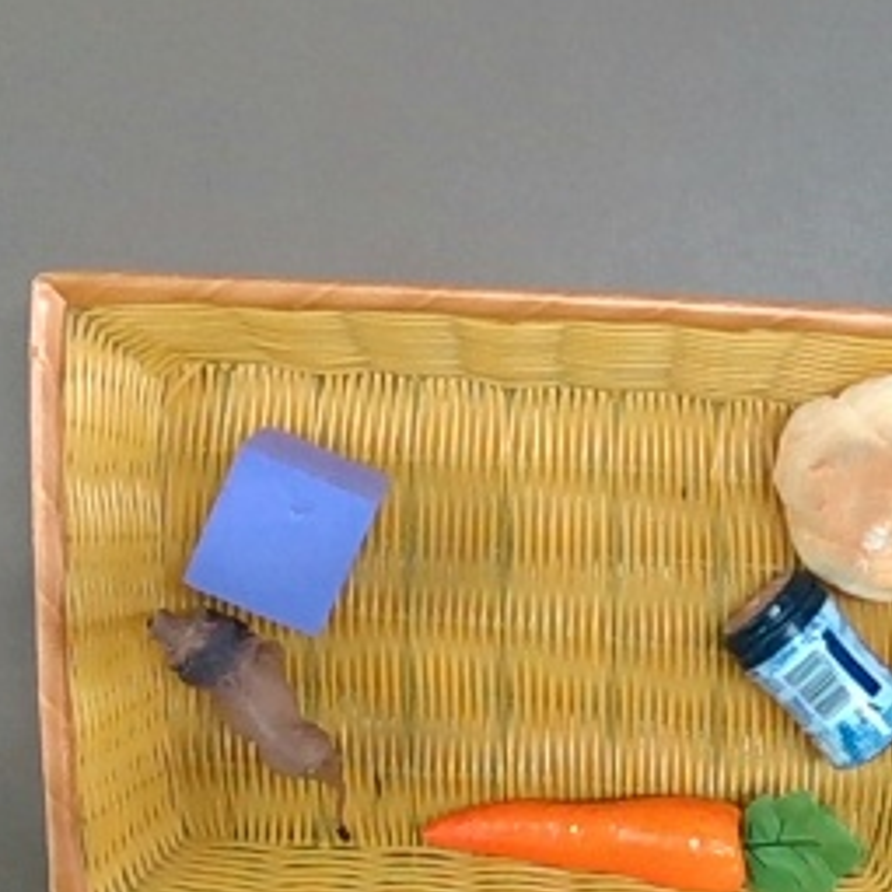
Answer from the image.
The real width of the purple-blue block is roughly 0.059 metres.
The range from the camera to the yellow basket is 0.587 metres.
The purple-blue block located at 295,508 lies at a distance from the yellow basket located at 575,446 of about 0.126 metres.
